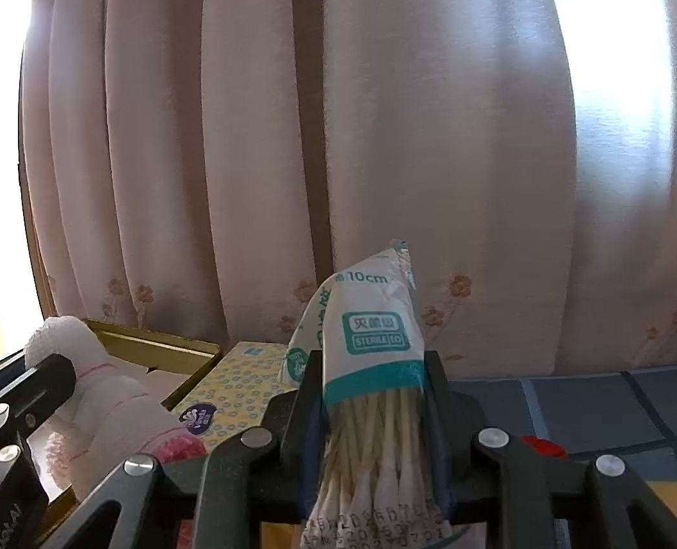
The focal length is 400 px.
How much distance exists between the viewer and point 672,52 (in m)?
0.189

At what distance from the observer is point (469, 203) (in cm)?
27.2

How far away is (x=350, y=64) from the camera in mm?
256

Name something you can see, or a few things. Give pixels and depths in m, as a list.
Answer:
- swab pack (376, 333): 0.107 m

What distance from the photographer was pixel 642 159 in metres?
0.231

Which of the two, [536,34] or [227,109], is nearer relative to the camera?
[536,34]

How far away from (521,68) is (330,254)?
20.8 centimetres

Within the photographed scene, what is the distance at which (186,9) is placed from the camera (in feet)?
0.869

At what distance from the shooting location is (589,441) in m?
0.218

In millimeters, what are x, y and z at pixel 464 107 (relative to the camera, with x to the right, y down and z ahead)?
(86, -117, 246)

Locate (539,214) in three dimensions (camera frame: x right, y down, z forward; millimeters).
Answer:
(147, -44, 260)

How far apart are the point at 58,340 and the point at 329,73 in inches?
9.71

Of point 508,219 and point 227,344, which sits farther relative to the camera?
point 227,344

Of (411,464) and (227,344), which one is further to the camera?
(227,344)

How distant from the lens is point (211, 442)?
18.4 centimetres

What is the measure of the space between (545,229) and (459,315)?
99 mm

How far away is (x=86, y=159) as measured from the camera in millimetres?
318

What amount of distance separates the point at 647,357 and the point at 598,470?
1.077 feet
